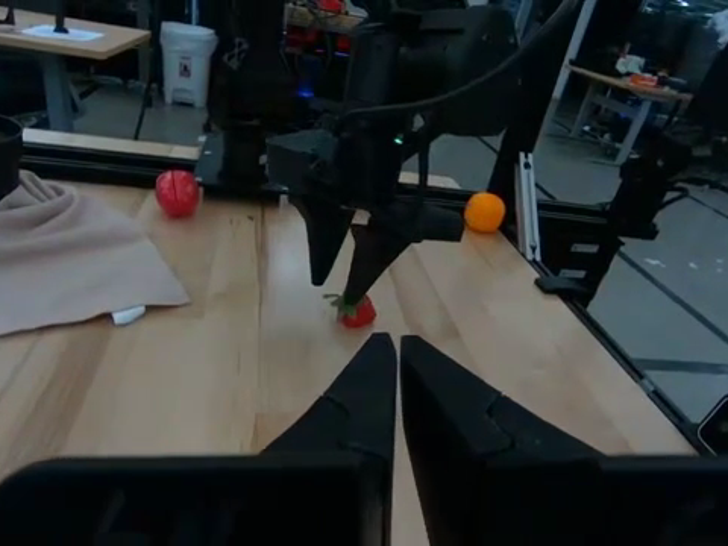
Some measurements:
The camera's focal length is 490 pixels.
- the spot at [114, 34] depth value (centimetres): 231.1
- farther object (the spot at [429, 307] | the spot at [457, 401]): spot at [429, 307]
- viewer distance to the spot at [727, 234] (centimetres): 375.0
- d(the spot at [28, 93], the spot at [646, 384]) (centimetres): 302.6
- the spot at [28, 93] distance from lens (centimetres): 248.1
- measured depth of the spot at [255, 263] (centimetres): 51.2
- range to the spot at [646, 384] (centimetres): 44.4
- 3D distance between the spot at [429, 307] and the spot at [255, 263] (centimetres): 18.6
